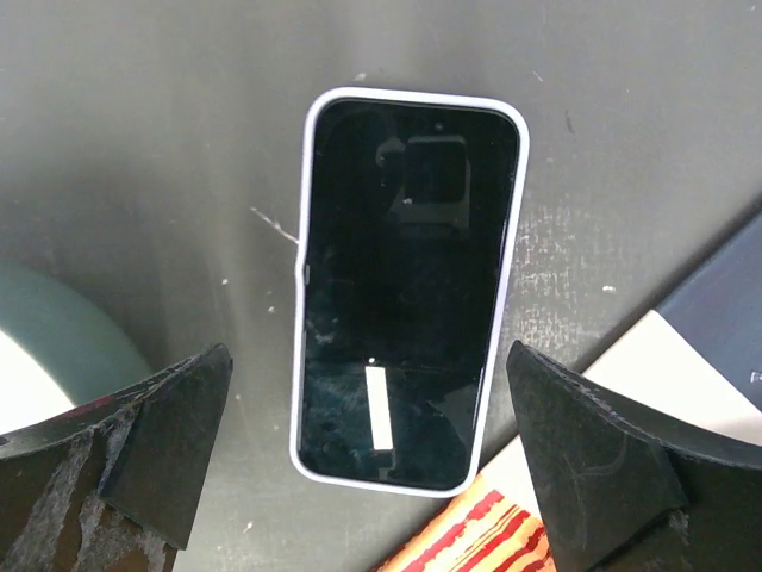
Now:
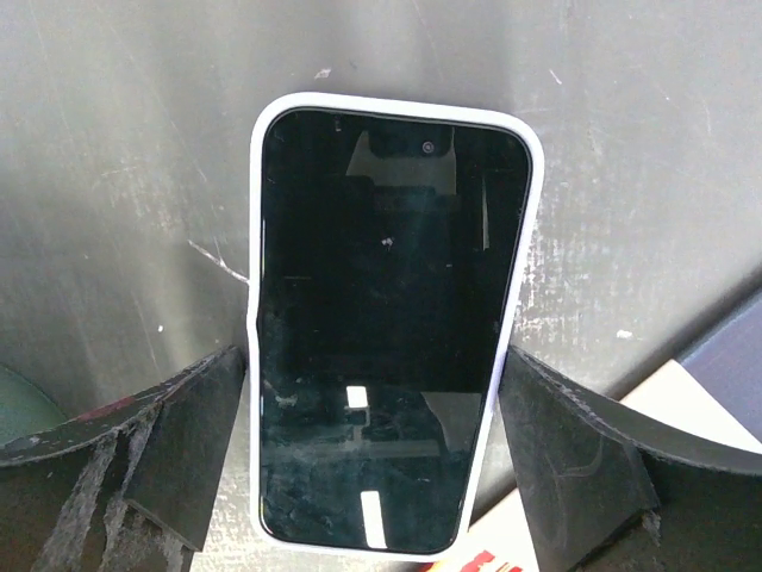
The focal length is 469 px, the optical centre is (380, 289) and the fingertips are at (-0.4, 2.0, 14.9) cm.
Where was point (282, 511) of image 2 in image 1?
[317, 444]
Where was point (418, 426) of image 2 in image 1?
[434, 363]
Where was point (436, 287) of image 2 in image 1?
[446, 240]
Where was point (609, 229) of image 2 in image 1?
[589, 197]
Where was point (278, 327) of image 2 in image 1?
[320, 272]
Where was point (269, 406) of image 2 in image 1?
[310, 344]
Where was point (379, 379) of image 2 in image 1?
[401, 320]
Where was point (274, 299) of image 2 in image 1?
[318, 251]
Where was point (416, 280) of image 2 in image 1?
[430, 234]
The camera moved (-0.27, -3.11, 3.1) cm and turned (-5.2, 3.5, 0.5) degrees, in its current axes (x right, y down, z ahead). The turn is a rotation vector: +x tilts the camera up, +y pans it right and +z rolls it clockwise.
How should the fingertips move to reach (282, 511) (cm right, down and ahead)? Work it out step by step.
In image 1: (317, 444)
Lens distortion: small
With the camera's turn undone = (317, 444) rotated by (5.2, -3.5, -0.5) degrees = (291, 400)
Parallax in y = 400 - 511 = -111 px
Pixels from centre = 400 - 289 = 111 px
Depth = (focal length * move down - pixels from centre * move ahead) / parallax = (469 * (-3.11) - 111 * 3.1) / (-111) = (-1458.59 - 344.1) / (-111) = -1802.69 / (-111) = 16.2 cm
Right of the camera = (x - centre x) * depth / focal length = (282 - 380) * 16.2 / 469 = -3.4 cm
Down from the camera = (y - centre y) * depth / focal length = (511 - 289) * 16.2 / 469 = 7.7 cm
From the fingertips = (right, down, depth) - fingertips = (-3.4, 7.7, 16.2) - (-0.4, 2.0, 14.9) = (-3.0, 5.7, 1.3) cm
If I closed now, would that point be between the fingertips? no
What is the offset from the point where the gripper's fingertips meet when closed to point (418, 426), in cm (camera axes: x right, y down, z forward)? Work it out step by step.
In image 1: (434, 363)
Lens distortion: small
With the camera's turn undone = (434, 363) rotated by (5.2, -3.5, -0.5) degrees = (405, 319)
Parallax in y = 319 - 426 = -107 px
Pixels from centre = 319 - 289 = 30 px
Depth = (focal length * move down - pixels from centre * move ahead) / parallax = (469 * (-3.11) - 30 * 3.1) / (-107) = (-1458.59 - 93) / (-107) = -1551.59 / (-107) = 14.5 cm
Right of the camera = (x - centre x) * depth / focal length = (418 - 380) * 14.5 / 469 = 1.2 cm
Down from the camera = (y - centre y) * depth / focal length = (426 - 289) * 14.5 / 469 = 4.2 cm
From the fingertips = (right, down, depth) - fingertips = (1.2, 4.2, 14.5) - (-0.4, 2.0, 14.9) = (1.6, 2.2, -0.4) cm
If I closed now, would that point be between the fingertips? maybe
